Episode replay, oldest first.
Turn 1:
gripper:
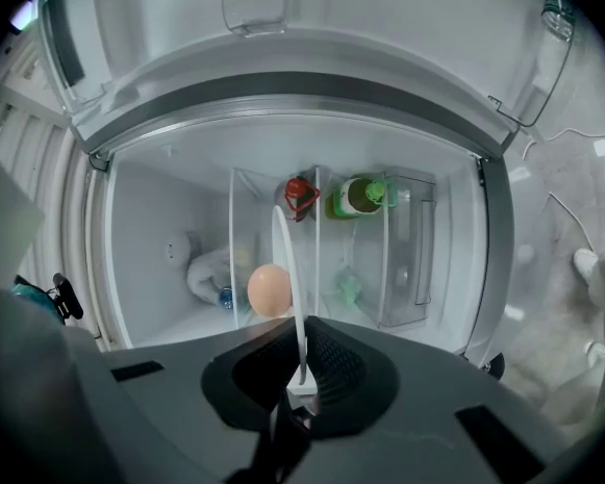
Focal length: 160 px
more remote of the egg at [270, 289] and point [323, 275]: Point [323, 275].
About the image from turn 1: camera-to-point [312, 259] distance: 62.3 centimetres.
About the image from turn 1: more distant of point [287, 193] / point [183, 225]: Point [183, 225].
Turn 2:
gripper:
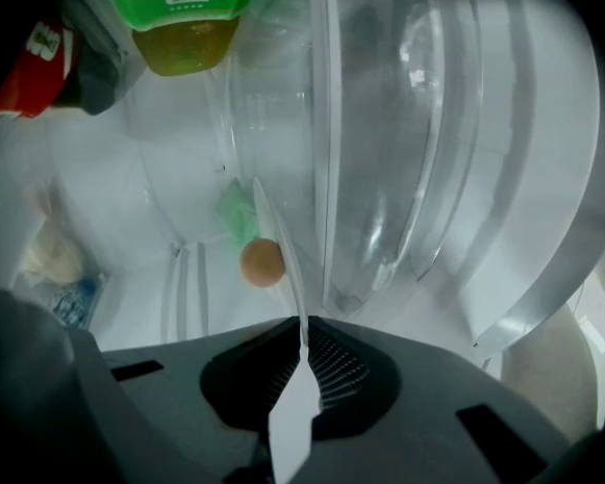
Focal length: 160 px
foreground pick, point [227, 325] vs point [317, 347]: Point [317, 347].
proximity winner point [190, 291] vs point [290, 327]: Point [290, 327].
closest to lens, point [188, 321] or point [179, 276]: Point [188, 321].
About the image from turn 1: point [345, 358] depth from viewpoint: 6.6 centimetres.
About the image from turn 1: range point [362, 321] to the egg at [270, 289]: 38.4 centimetres.
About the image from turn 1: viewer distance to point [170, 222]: 35.4 centimetres.
